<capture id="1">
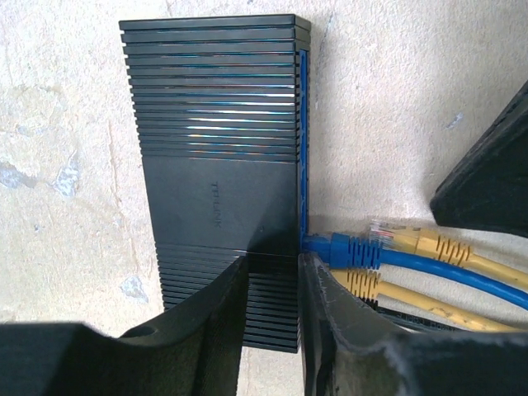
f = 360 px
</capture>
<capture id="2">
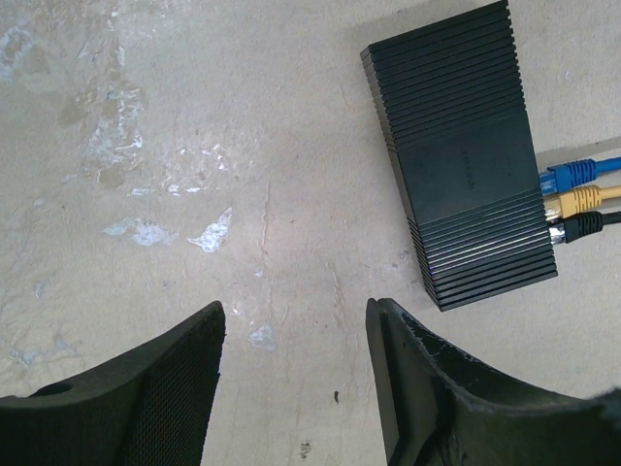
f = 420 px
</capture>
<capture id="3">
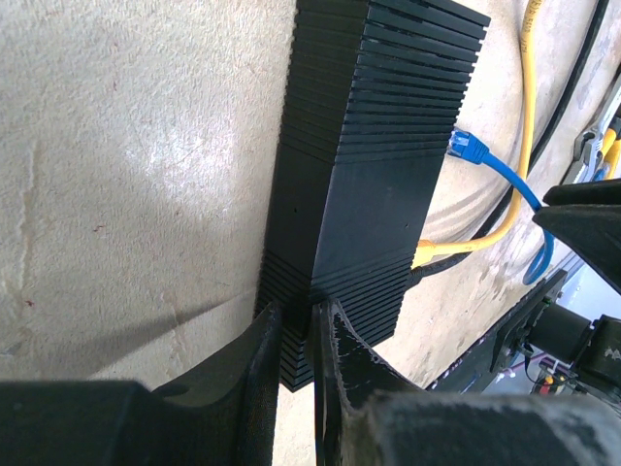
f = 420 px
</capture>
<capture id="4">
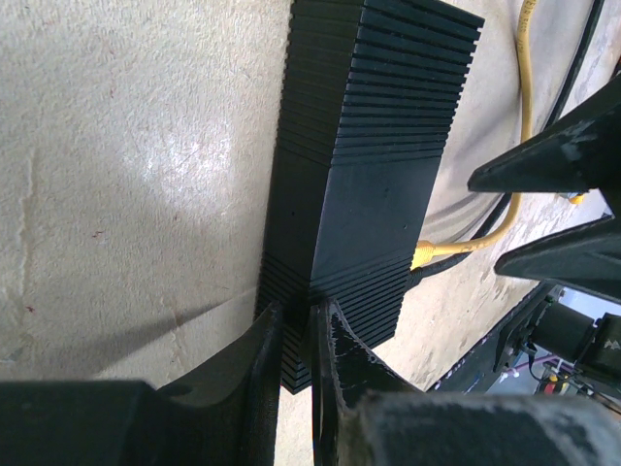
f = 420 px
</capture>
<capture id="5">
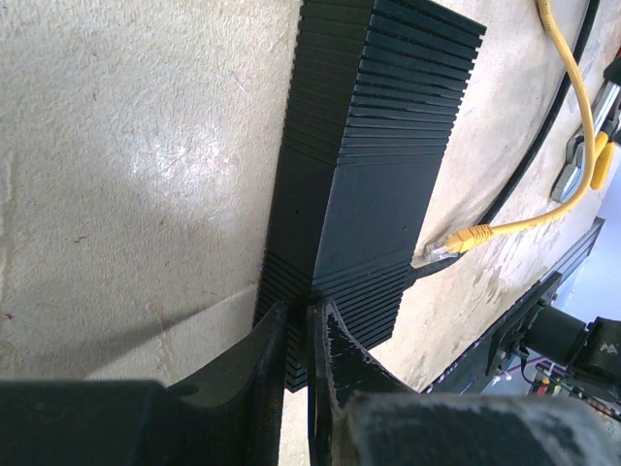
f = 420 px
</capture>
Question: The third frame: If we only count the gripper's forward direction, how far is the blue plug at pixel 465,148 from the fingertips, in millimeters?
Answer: roughly 98 millimeters

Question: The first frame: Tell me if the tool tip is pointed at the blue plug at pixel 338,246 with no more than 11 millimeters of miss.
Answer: nope

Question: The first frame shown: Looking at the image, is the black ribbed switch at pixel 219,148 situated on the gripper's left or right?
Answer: left

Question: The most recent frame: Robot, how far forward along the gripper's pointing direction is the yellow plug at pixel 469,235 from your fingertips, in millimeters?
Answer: roughly 99 millimeters

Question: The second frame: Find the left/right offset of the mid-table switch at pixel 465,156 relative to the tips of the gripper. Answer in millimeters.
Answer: 76 millimeters to the right

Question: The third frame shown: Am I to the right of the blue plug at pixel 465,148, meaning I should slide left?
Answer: nope

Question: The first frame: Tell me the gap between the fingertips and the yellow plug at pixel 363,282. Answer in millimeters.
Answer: roughly 39 millimeters

